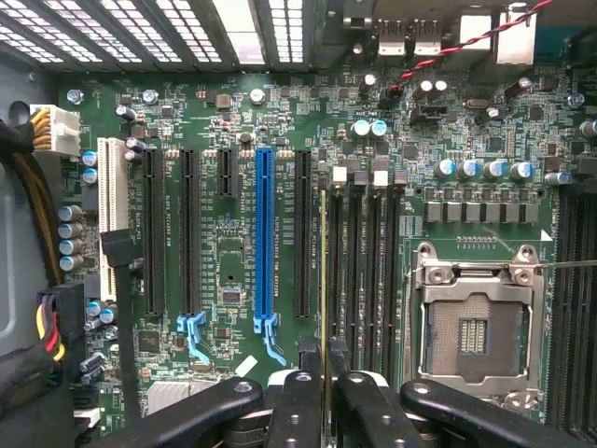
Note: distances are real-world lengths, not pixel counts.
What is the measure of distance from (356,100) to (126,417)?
0.730 ft

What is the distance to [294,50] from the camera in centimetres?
17.2

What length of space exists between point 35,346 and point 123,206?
0.256 ft

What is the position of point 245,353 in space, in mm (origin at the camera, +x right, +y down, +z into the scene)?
(-30, 71, 209)

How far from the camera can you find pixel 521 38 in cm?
16.7

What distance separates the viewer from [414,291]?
0.197 metres

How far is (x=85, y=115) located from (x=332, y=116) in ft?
0.449

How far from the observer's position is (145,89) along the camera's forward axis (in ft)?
0.659

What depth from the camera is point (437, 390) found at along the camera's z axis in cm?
9.8

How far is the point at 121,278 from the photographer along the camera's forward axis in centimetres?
19.1

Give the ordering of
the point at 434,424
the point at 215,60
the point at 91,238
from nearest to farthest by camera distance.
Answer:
1. the point at 434,424
2. the point at 215,60
3. the point at 91,238

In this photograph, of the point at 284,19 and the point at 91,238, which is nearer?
the point at 284,19

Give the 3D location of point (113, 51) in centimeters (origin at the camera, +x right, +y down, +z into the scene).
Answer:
(-8.8, -8.5, 17.4)

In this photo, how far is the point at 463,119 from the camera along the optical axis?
19.8 centimetres

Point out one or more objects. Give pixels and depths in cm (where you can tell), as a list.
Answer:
- ram (324, 271)
- green board (233, 122): 20.1 cm

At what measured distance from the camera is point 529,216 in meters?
0.195

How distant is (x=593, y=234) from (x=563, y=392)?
0.295 ft
